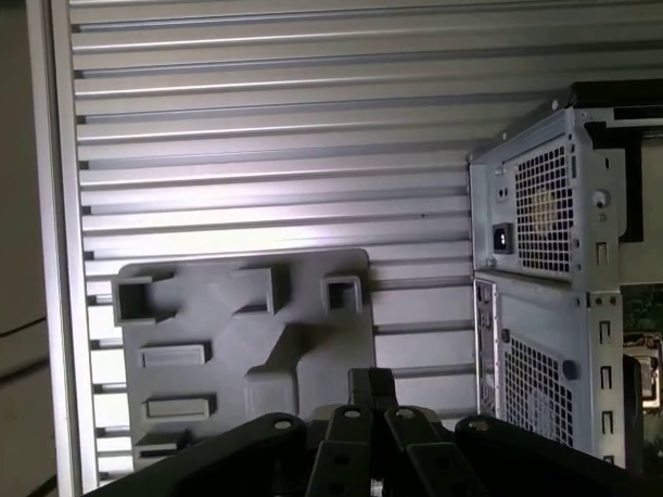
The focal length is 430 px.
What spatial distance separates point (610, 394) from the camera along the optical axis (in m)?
0.204

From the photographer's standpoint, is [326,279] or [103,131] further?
[103,131]

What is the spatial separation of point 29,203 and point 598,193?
1.373 metres

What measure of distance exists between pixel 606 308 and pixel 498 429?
135 mm

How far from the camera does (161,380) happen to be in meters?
0.369

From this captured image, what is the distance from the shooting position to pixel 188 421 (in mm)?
370

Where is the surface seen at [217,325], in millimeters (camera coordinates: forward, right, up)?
(369, -98, -66)

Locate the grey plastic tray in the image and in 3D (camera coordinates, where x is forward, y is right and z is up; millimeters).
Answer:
(227, 325), at (369, -90, -66)

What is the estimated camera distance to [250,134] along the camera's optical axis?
374 mm

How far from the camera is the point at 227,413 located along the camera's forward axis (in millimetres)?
370

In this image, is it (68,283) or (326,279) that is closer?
(326,279)

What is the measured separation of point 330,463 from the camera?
0.085 m

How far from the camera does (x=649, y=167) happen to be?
0.715ft

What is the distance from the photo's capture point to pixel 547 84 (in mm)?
369

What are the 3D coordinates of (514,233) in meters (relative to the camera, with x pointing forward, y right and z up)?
(0.313, 0.135, 0.011)

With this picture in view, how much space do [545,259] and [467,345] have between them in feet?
0.435

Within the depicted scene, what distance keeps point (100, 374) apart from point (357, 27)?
0.380 meters
